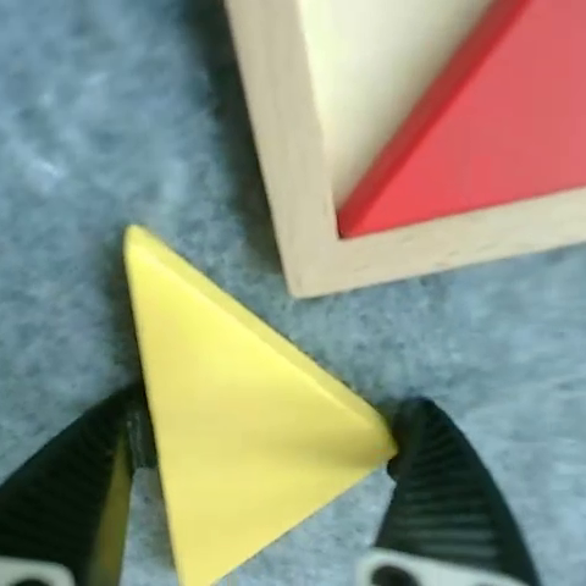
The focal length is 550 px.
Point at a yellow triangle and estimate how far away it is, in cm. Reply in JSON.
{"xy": [264, 438], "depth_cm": 11.4}
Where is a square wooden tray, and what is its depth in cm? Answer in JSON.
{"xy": [337, 70], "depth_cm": 8.8}
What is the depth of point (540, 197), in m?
0.090
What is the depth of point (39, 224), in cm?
10.5
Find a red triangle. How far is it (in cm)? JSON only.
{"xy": [497, 134], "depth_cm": 8.5}
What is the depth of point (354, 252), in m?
0.096
